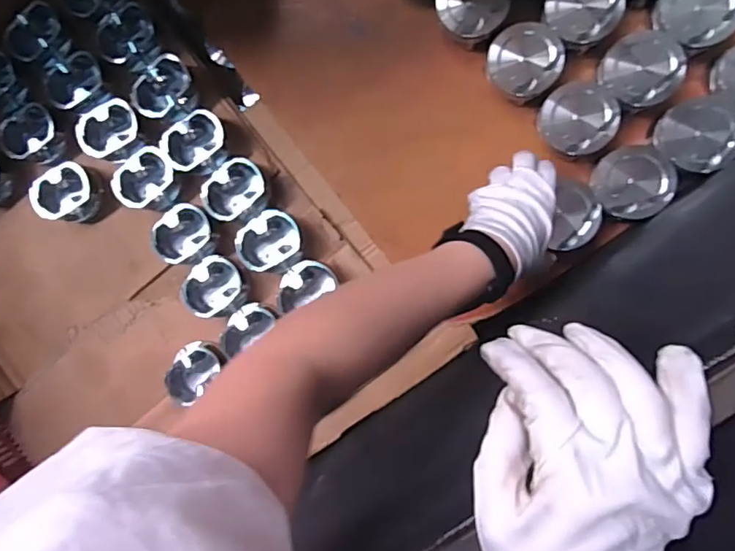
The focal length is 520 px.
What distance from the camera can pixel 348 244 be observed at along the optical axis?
64.4 centimetres

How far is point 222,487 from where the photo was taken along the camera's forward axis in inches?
8.00

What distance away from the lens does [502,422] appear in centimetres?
27.5

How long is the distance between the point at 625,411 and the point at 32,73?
2.459 ft

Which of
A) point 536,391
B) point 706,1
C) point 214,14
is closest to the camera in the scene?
point 536,391

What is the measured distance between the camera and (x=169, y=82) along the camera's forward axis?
0.628m

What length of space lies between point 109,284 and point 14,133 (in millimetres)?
226

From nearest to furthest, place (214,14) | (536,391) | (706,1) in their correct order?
(536,391) → (706,1) → (214,14)

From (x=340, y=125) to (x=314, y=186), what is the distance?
8.0 cm

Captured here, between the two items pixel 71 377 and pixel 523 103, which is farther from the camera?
pixel 71 377

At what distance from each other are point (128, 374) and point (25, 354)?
0.528 ft

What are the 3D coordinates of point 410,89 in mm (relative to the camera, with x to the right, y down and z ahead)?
(48, -220, 627)

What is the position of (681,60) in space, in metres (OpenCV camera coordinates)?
(0.310, -0.215, 0.555)

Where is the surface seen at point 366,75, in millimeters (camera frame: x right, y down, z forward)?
(-4, -239, 628)

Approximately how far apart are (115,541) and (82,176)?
0.581 meters

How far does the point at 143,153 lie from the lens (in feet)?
2.009

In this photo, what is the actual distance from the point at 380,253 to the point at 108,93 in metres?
0.399

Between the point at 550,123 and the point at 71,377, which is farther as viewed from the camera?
the point at 71,377

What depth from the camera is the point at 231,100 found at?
0.650 metres

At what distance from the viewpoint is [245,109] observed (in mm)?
646

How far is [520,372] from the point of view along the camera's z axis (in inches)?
10.68

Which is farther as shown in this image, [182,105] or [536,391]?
[182,105]

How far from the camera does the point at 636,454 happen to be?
24.9 centimetres
